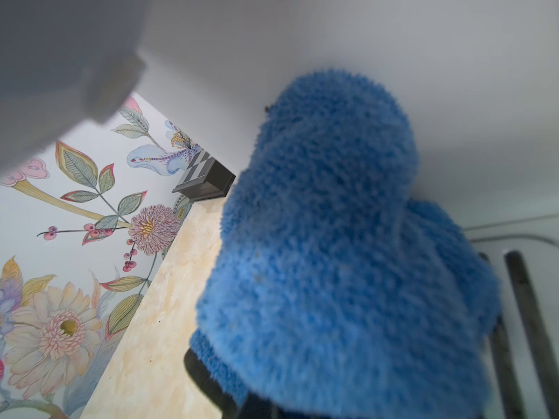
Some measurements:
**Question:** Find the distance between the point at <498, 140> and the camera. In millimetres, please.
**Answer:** approximately 59 mm

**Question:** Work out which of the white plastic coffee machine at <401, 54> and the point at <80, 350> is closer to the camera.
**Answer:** the white plastic coffee machine at <401, 54>

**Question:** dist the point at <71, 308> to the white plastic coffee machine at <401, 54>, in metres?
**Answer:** approximately 0.531 m

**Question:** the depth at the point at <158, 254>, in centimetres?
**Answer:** approximately 47.7 cm

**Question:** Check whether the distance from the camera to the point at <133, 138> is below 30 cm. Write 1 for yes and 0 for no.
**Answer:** 0

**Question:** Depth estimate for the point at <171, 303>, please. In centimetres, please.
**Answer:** approximately 31.8 cm

